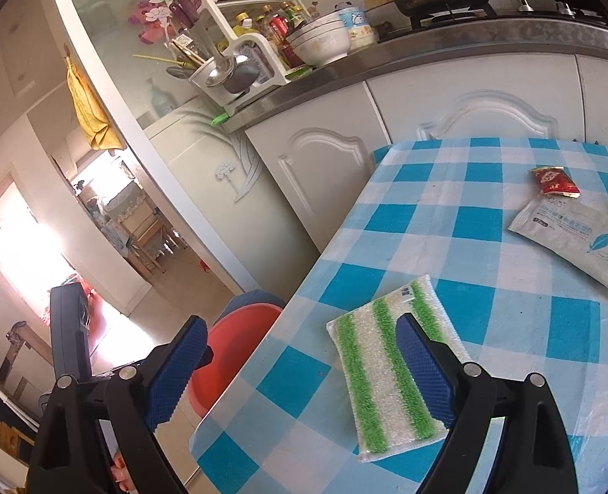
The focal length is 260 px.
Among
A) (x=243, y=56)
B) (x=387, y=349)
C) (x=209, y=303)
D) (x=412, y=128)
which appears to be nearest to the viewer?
(x=387, y=349)

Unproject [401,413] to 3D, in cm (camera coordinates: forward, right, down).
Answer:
(12.9, 6.1, 10.4)

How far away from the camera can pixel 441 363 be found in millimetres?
72

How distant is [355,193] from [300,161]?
0.169 metres

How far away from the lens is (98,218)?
2.047 metres

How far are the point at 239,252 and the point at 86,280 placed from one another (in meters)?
2.187

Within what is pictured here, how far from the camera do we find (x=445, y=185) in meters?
0.305

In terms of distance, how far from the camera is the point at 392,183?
0.371 metres

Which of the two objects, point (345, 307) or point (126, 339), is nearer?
point (345, 307)

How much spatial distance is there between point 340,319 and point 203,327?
133 mm

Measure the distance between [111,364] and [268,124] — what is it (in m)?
2.317

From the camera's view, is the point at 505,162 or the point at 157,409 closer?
the point at 157,409

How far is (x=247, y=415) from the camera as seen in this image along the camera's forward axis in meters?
0.198

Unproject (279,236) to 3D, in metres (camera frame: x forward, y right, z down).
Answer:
(0.925, -0.086, -0.038)

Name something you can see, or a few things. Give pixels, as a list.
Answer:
- small crumpled red wrapper [553,183]

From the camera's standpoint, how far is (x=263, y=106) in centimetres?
55.4

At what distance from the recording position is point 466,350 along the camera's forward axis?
0.513 feet

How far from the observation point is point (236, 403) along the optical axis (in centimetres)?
21.4
